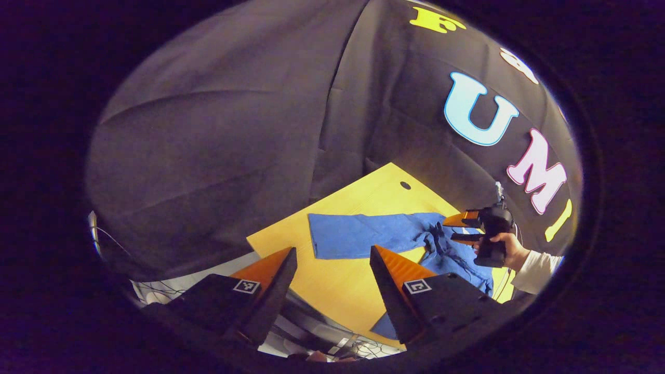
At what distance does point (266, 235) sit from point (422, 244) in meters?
0.40

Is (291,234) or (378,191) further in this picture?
(378,191)

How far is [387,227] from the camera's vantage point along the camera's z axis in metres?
0.41

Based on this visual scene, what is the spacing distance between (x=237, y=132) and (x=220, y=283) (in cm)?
53.0

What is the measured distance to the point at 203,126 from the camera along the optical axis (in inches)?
13.80

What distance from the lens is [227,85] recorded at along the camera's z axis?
0.32 m

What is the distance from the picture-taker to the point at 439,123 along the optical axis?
0.51m

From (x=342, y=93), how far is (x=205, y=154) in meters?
0.58

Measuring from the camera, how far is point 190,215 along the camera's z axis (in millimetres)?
453

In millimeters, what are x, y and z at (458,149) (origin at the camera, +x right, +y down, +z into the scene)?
(512, -194, 509)

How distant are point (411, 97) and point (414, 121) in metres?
0.12

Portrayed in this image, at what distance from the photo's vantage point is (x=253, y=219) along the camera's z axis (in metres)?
0.69

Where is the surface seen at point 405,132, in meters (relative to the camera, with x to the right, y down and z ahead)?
(0.318, -0.294, 0.628)

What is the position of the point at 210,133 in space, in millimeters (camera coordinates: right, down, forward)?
(-374, -206, 380)

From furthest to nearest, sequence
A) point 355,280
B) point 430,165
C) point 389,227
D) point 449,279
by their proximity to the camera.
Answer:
point 430,165, point 389,227, point 355,280, point 449,279

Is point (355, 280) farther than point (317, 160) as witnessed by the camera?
No

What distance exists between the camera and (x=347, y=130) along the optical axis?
711mm

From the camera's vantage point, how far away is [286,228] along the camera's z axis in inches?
13.48

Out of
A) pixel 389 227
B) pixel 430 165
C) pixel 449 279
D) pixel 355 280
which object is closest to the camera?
pixel 449 279

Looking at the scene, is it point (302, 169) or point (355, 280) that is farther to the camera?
point (302, 169)

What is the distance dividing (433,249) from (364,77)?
0.77m

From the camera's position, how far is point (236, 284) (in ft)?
0.23

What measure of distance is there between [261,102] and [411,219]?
0.65 m
